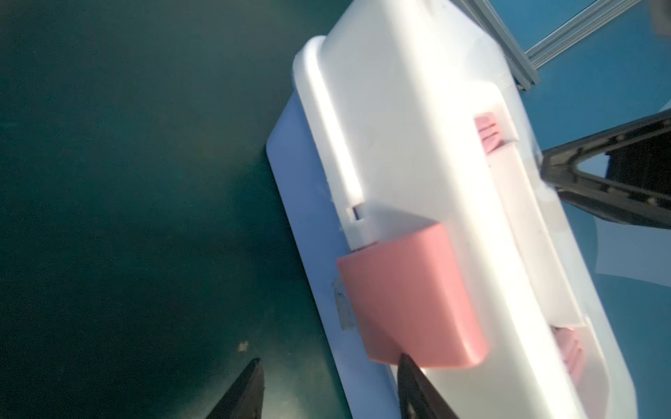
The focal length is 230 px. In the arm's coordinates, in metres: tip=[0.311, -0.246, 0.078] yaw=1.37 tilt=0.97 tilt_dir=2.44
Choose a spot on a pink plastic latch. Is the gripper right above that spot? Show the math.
Pink plastic latch: at (402, 278)
Where the gripper would land: (267, 347)
Offset right in the image ≈ 0.014 m
Offset up in the image ≈ 0.028 m
Image right, in the arm's axes = (cos(yaw), sin(yaw)) = (cos(1.37), sin(1.37)) = (0.199, 0.980)
Image up, in the arm's axes = (-sin(yaw), cos(yaw)) = (-0.980, 0.199)
Move = offset right × image right + offset up × image up = 0.014 × (0.199, 0.980) + 0.028 × (-0.980, 0.199) = (-0.025, 0.019) m
New position = tip + move = (0.311, -0.246) + (-0.025, 0.019) = (0.286, -0.227) m
Distance to move = √((-0.025)² + 0.019²) = 0.031 m
Lined up (within 0.02 m)? 0.031 ≥ 0.02, so no
